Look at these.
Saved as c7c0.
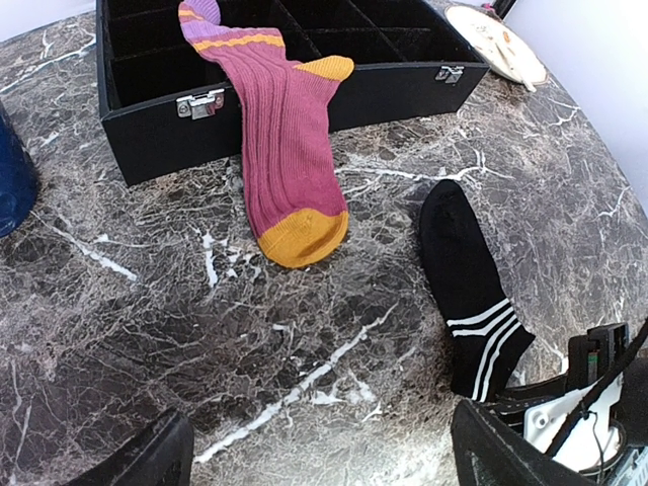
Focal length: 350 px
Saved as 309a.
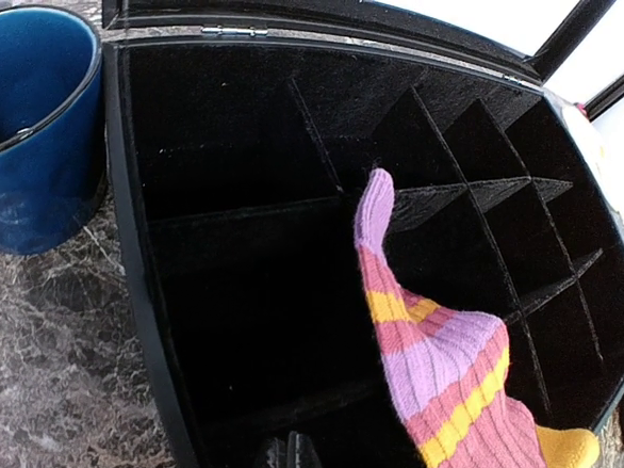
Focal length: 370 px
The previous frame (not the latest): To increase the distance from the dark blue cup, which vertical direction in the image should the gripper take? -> Down
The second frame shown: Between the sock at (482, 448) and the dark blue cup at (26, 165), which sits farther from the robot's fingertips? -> The dark blue cup
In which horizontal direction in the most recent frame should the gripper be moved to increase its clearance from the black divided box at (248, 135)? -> Right
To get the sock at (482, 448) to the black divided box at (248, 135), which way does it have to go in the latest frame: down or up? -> Up
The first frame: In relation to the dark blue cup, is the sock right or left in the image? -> Right
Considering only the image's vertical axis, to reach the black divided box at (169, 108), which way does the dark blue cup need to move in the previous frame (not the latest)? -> Up
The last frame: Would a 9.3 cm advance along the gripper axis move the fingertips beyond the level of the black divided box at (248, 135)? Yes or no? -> No
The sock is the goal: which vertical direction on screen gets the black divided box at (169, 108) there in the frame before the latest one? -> Down
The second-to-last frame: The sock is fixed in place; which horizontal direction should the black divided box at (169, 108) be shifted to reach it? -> Right
